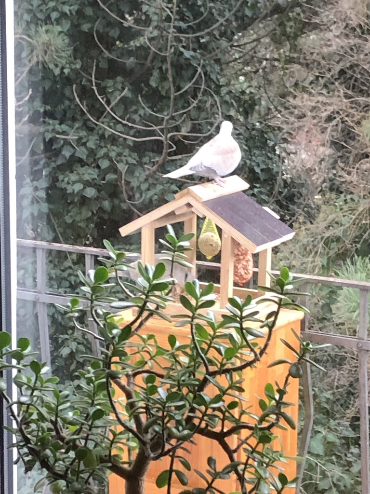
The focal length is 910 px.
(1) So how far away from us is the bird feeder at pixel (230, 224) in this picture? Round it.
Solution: 8 ft or so.
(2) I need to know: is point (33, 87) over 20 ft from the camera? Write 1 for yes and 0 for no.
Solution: 0
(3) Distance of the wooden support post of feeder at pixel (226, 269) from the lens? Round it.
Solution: Roughly 8 ft.
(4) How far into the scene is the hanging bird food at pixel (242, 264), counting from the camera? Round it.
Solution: The depth is 9 ft.
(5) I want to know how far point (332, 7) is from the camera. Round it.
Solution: Estimated at 8 ft.
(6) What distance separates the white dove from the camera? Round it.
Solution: Approximately 9 ft.
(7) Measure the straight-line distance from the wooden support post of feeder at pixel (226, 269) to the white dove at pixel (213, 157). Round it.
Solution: My estimate is 1 ft.
